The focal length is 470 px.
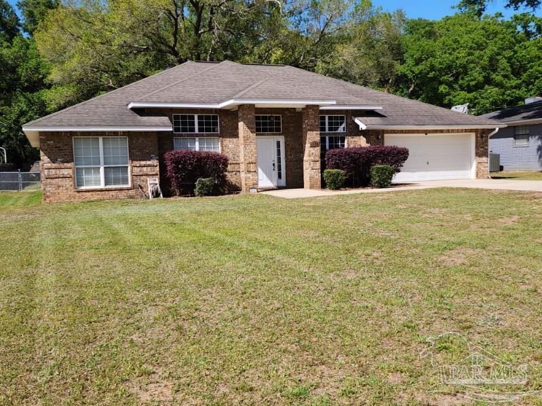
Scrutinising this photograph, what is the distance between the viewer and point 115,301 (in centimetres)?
507

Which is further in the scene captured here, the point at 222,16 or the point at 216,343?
the point at 222,16

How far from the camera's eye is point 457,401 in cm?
307

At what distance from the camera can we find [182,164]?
16.8 metres

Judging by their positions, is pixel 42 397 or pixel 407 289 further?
pixel 407 289

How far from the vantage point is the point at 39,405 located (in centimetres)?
312

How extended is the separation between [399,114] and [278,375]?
18.5 m

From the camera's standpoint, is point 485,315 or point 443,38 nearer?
point 485,315

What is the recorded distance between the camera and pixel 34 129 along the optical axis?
49.8 ft

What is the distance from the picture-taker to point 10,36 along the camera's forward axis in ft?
175

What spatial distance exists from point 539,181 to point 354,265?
546 inches

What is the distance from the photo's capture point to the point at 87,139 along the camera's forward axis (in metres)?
16.4

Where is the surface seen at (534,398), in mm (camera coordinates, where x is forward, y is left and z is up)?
(3043, -1697, -1261)

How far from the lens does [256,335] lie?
13.5 ft

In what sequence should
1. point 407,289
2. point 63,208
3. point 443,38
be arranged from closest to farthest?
point 407,289 → point 63,208 → point 443,38

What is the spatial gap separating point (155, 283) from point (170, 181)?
474 inches

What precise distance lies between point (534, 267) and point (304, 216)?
538cm

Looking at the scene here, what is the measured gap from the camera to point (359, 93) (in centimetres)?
2153

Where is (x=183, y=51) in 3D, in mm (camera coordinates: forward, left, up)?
(31266, 5781, 9994)

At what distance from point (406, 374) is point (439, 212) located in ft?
24.3

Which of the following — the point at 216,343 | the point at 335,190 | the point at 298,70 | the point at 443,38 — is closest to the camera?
the point at 216,343

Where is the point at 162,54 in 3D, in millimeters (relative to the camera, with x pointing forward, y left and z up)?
(31125, 7138, 9770)

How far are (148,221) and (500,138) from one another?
26.4m
